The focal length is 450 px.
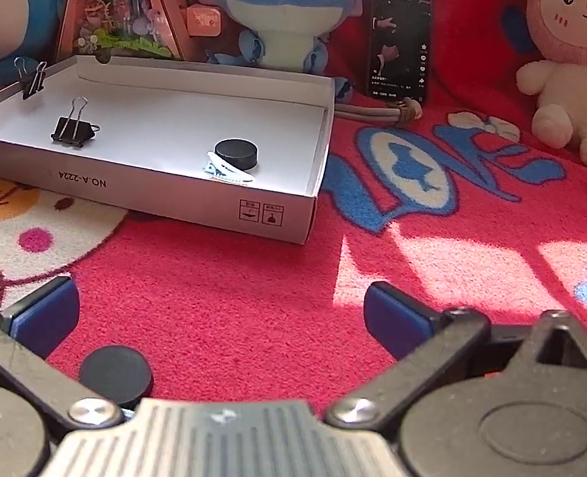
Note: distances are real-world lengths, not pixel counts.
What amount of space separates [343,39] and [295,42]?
8.7 centimetres

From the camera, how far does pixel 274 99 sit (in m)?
0.447

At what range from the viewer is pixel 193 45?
1.510ft

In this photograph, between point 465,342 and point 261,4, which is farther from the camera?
point 261,4

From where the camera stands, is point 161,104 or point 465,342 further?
point 161,104

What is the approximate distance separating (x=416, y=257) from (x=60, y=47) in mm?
452

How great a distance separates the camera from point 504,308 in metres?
0.244

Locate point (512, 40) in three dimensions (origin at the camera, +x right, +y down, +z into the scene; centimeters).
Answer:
(28.8, -23.5, 48.6)

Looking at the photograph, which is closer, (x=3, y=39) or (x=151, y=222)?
(x=151, y=222)

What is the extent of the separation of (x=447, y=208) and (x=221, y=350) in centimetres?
20.2

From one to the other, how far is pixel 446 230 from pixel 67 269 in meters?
0.244

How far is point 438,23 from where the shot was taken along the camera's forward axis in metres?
0.480

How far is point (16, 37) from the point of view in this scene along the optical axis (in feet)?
1.347

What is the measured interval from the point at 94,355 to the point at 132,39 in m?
0.387

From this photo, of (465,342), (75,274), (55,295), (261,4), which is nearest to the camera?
(465,342)

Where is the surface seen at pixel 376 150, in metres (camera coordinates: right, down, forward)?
(0.073, -0.074, 0.383)

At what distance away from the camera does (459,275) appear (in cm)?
26.5

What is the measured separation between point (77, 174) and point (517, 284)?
0.292 metres

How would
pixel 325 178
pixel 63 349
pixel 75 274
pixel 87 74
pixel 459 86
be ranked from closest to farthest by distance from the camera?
pixel 63 349 < pixel 75 274 < pixel 325 178 < pixel 87 74 < pixel 459 86

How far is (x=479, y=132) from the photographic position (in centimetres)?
43.5

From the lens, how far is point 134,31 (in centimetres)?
43.9

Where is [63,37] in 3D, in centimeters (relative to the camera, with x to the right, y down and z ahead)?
(-26.5, -23.0, 43.9)

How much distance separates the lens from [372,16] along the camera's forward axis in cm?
47.7
